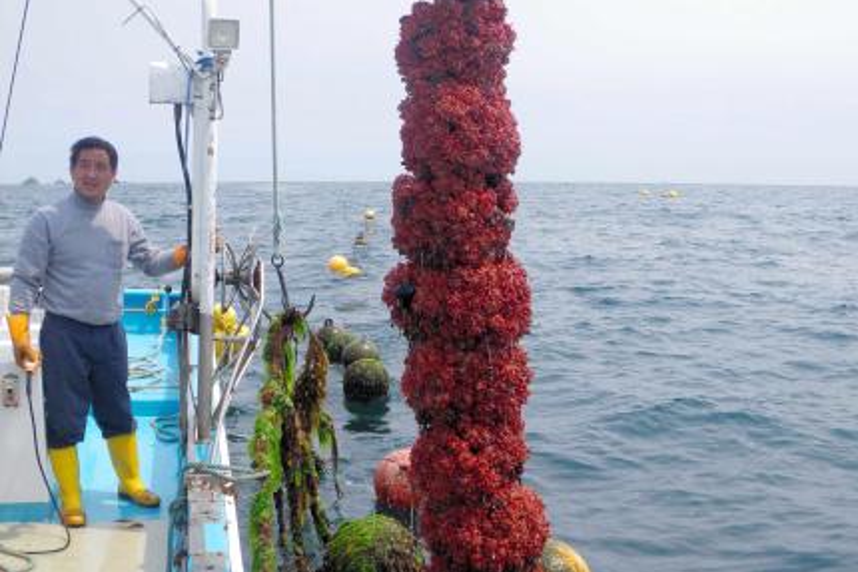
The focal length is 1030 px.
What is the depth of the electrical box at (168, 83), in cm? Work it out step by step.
Opposite edges: (167, 61), (167, 105)
Actual size ≈ 30.4 cm
Size in pixels = 105 - 61 = 44 px
Distance from the camera = focal length × actual size / size in pixels = 1030 × 30.4 / 44 = 711.6 cm
